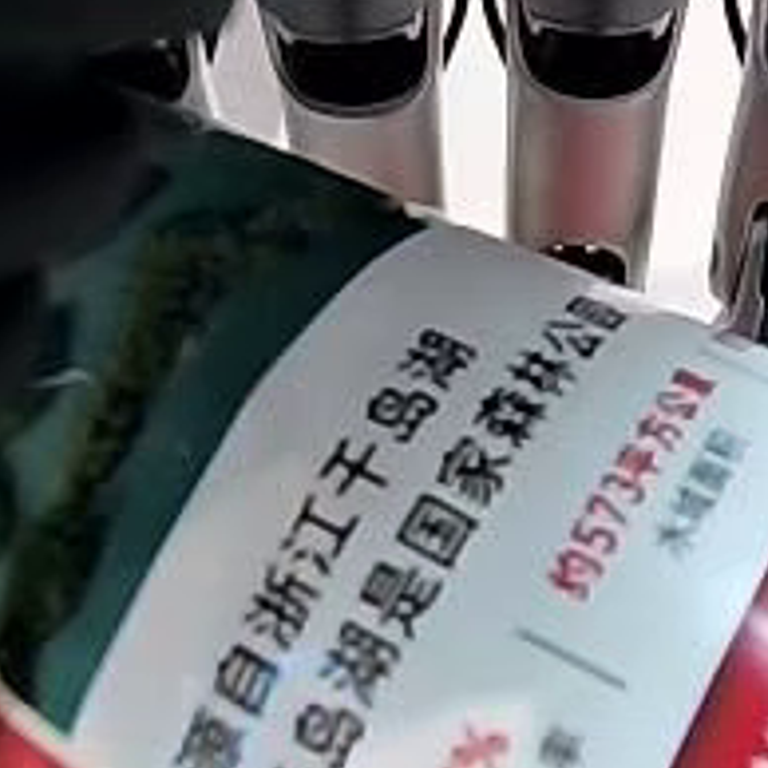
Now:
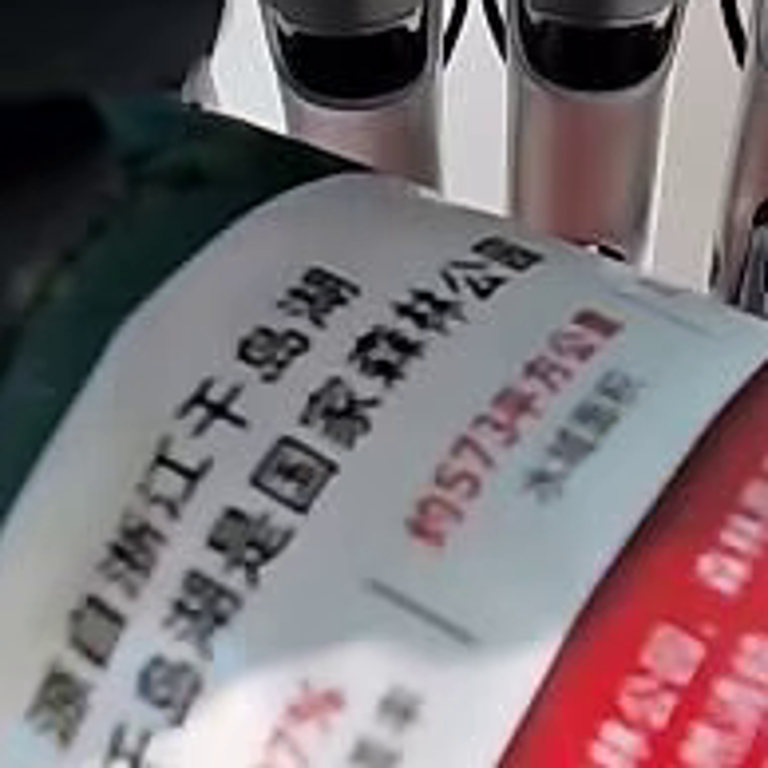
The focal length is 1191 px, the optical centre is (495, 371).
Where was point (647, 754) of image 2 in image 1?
moved
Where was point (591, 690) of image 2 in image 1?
moved
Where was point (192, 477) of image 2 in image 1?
moved
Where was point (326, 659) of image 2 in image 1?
moved
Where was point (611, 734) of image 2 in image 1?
moved
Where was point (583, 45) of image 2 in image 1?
on the gripper
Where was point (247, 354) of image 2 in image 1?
moved
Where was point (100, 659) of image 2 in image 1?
moved
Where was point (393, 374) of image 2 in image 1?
moved
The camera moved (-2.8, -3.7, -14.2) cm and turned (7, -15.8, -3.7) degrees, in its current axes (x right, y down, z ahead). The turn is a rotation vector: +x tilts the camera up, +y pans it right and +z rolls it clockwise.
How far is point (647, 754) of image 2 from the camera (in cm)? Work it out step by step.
In image 1: it moved, so can't triangulate
Depth by eye ≈ 6.5 cm
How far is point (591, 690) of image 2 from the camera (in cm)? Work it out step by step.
In image 1: it moved, so can't triangulate
Depth by eye ≈ 6.7 cm
